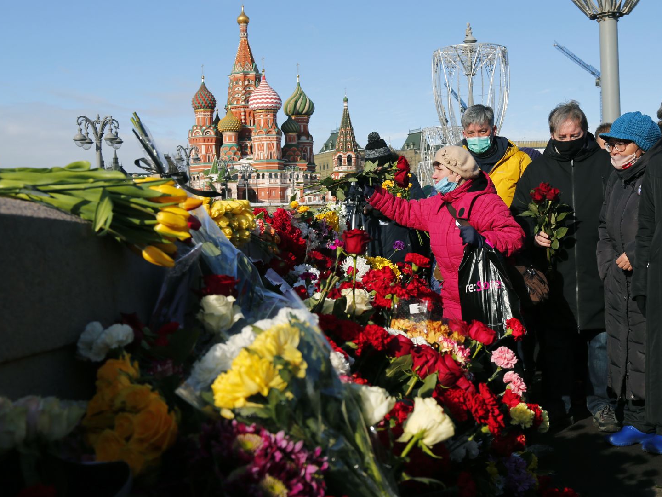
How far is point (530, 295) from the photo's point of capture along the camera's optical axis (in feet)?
15.0

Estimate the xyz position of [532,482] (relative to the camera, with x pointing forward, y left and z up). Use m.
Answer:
(2.25, -0.60, -0.70)

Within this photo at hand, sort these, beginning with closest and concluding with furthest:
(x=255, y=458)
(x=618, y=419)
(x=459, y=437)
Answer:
(x=255, y=458) < (x=459, y=437) < (x=618, y=419)

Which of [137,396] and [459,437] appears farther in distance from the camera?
[459,437]

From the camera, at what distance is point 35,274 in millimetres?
1369

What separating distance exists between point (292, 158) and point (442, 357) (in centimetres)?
6669

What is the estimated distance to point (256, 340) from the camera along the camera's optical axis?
1.35 m

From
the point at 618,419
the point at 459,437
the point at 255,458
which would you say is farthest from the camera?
the point at 618,419

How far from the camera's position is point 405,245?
212 inches

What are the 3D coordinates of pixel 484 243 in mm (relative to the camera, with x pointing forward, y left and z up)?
(4075, -827, 26)

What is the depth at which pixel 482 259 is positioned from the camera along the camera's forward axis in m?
4.08

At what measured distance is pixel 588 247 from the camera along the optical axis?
489 cm

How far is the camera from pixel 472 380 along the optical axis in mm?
2650

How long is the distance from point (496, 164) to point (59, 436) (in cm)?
456

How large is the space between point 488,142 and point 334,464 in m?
4.28

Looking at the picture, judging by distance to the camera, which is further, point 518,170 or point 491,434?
point 518,170

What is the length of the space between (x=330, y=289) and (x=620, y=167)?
99.0 inches

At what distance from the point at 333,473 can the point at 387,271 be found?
61.5 inches

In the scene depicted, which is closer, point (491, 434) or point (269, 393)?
point (269, 393)

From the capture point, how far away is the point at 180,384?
144 centimetres

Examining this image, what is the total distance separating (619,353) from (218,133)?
6849 cm

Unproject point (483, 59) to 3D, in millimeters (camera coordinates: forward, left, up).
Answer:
(19274, -3876, 4801)

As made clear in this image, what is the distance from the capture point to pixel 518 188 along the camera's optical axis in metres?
5.15
